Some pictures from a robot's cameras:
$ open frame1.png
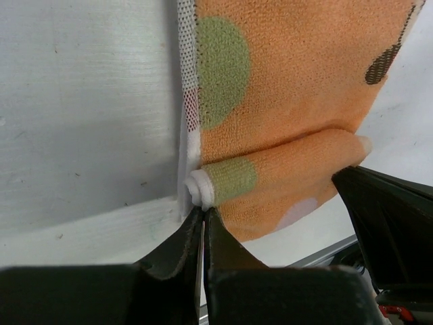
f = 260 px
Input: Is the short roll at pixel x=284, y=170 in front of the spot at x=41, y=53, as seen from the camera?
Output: nope
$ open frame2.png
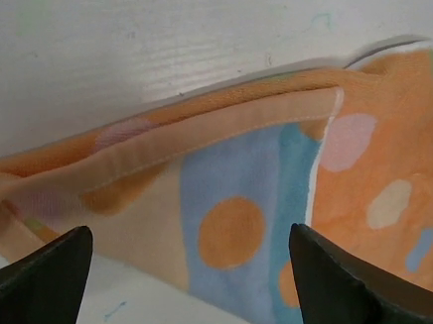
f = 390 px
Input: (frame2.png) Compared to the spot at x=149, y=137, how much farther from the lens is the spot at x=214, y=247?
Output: 5.5 cm
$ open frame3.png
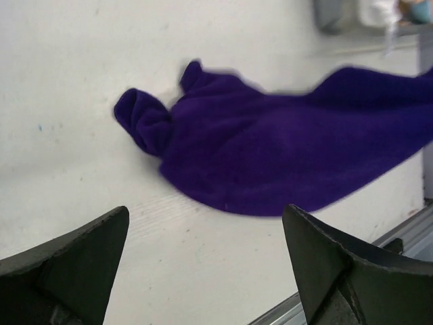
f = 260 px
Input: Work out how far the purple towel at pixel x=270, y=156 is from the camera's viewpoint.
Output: 33.1 cm
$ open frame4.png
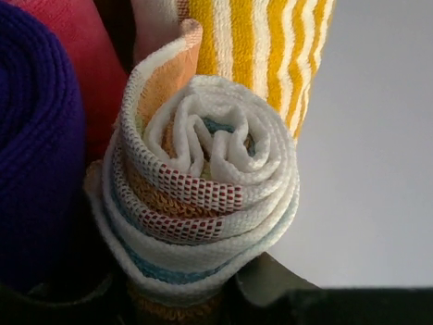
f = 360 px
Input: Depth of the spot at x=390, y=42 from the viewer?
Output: 30.3 cm
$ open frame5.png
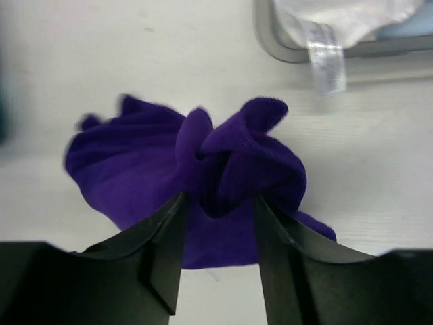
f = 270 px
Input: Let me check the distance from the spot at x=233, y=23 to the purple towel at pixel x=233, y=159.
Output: 28.8 cm
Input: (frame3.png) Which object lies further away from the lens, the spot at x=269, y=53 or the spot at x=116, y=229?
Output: the spot at x=269, y=53
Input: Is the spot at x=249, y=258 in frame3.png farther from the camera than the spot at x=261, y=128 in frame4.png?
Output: yep
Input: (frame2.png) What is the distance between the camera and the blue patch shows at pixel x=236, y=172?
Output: 21.8 cm
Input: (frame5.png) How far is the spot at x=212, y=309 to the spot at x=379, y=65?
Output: 39.4 cm
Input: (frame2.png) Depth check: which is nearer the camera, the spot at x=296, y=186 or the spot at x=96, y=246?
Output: the spot at x=96, y=246
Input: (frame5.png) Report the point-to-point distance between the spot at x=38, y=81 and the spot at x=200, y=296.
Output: 47.1 cm
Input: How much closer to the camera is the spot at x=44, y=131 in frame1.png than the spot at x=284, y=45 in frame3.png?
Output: 29.9 cm
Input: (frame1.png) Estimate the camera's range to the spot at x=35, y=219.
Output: 12.3 cm
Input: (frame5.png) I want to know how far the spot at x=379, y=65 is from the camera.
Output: 30.4 cm
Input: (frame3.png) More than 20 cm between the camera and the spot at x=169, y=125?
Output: yep
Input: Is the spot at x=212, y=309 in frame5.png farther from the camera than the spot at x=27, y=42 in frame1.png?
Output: yep
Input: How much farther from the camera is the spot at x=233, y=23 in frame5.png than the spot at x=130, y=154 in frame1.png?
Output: 22.9 cm
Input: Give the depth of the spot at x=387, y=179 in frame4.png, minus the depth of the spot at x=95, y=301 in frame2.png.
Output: 18.4 cm
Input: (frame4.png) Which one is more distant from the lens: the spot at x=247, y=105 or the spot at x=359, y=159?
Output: the spot at x=359, y=159
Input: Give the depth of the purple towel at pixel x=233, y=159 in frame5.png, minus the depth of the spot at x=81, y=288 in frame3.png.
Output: 4.5 cm
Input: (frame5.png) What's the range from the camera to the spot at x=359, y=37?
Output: 22.7 cm
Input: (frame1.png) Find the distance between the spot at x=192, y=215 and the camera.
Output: 12.5 cm
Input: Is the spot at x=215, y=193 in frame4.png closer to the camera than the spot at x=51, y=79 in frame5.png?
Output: yep
